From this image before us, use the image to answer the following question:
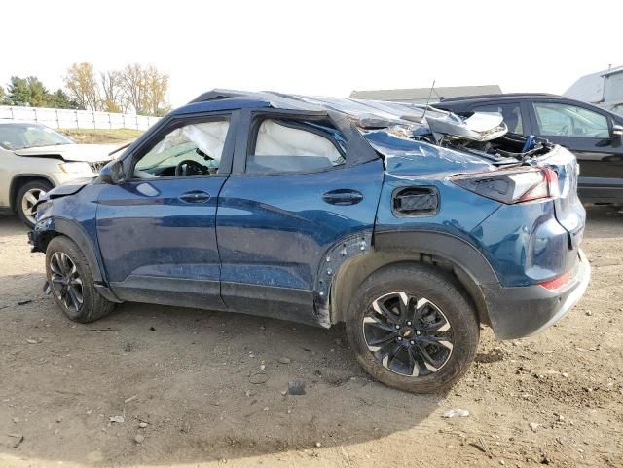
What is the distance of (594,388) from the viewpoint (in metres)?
2.90

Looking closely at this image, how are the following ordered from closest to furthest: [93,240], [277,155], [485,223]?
[485,223]
[277,155]
[93,240]

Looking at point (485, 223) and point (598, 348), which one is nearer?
point (485, 223)

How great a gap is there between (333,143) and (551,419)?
199 centimetres

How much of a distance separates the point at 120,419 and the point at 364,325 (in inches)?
59.6

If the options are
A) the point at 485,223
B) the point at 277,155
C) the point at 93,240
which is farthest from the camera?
the point at 93,240

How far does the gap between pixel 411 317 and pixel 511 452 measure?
2.73 feet

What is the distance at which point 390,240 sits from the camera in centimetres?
277

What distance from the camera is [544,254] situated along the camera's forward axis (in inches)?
103

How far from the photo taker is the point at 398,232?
2744mm

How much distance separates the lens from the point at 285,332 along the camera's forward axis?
3840 mm

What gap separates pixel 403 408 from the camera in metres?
2.82

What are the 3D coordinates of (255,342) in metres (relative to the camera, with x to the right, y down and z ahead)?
(-0.42, 0.82, 3.70)

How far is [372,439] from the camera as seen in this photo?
8.41 ft

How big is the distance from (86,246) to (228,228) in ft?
4.73

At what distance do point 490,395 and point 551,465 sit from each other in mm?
610

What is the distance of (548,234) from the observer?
2.63m

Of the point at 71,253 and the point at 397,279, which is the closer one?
the point at 397,279

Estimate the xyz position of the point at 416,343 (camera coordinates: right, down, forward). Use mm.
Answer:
(608, 636, 2855)

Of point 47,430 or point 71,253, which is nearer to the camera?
point 47,430

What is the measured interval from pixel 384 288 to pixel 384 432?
775 mm

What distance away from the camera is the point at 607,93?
25938 mm

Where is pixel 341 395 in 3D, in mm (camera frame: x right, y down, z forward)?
(179, 969, 2959)
